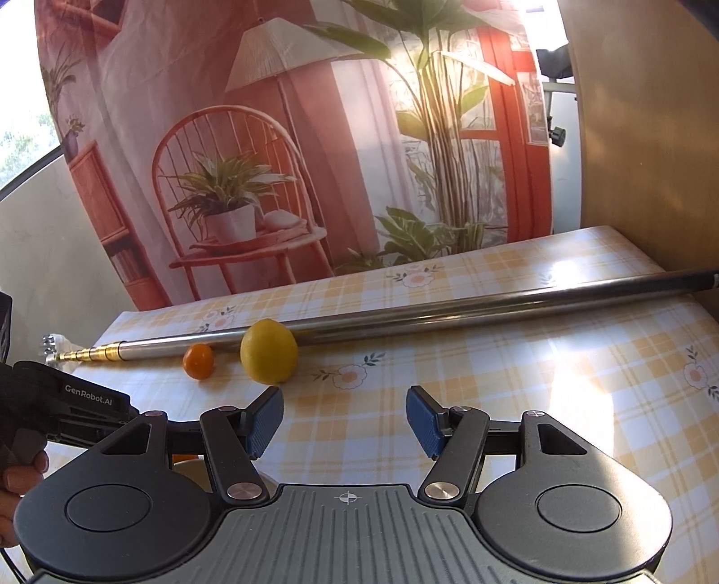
[request] To have a horizontal scan of the image reach the lemon @ (x=268, y=349) only after the long telescopic metal pole @ (x=508, y=307), should it begin at the left or right edge?
A) right
B) left
[reply] A
[request] If the image were rotated 180 degrees in its own plane, which side of the small orange @ (x=198, y=361) would the long telescopic metal pole @ (x=508, y=307) be on, left or right?
A) left
B) right
[reply] A
